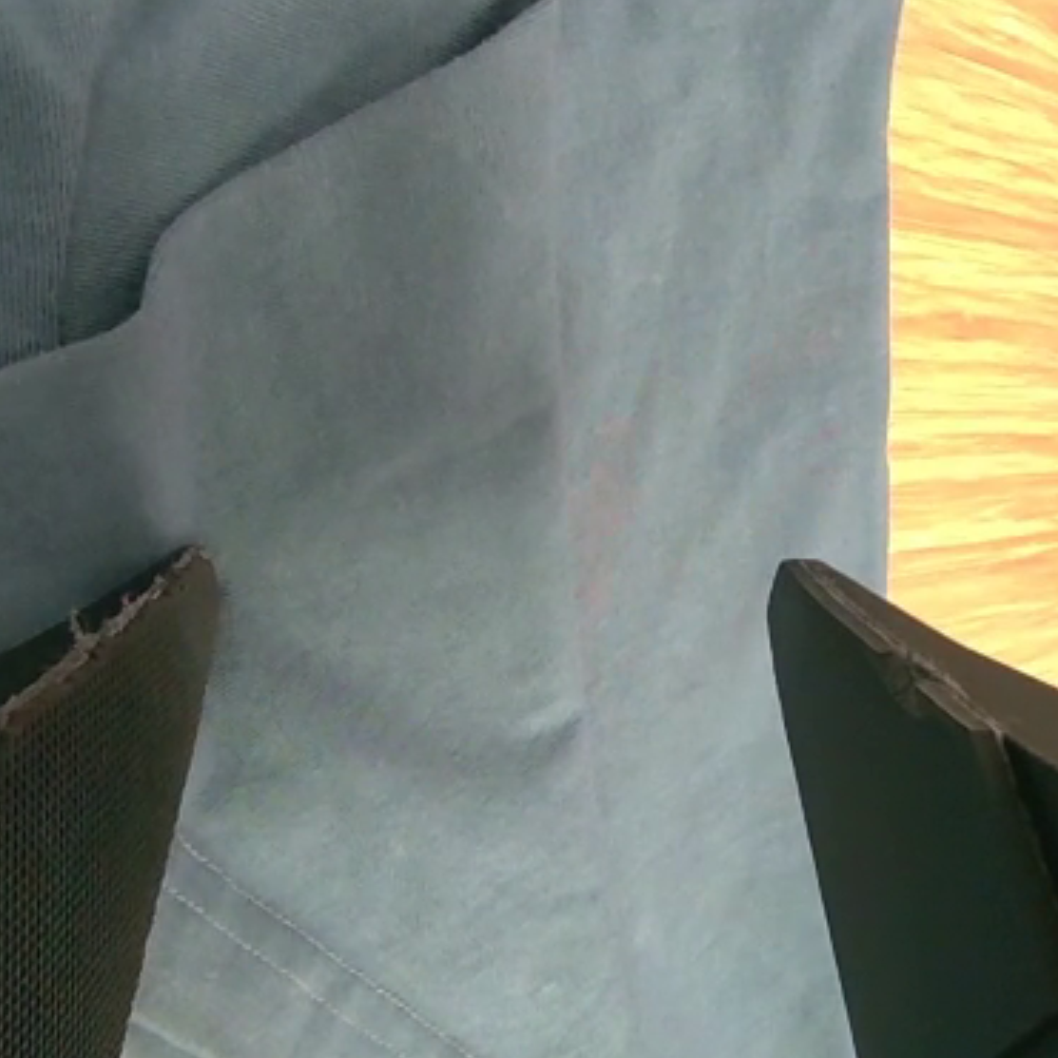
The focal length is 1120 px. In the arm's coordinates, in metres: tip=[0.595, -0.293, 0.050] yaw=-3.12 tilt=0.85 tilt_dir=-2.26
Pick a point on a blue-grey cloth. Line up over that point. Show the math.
Blue-grey cloth: at (309, 158)
Spot straight below the gripper: (414, 520)
Offset right in the picture ≈ -0.015 m
Offset up in the picture ≈ 0.052 m
Picture right, in the arm's axes = (cos(yaw), sin(yaw)) = (cos(-3.12), sin(-3.12)) = (-1.000, -0.022)
Picture up, in the arm's axes = (-sin(yaw), cos(yaw)) = (0.022, -1.000)
Move = offset right · picture right + offset up · picture up = -0.015 · (-1.000, -0.022) + 0.052 · (0.022, -1.000) = (0.016, -0.052) m
Target = tip + move = (0.595, -0.293) + (0.016, -0.052) = (0.611, -0.345) m
Distance to move = √(0.016² + (-0.052)²) = 0.054 m
Lined up before the move (within 0.02 m)? 0.054 ≥ 0.02, so no
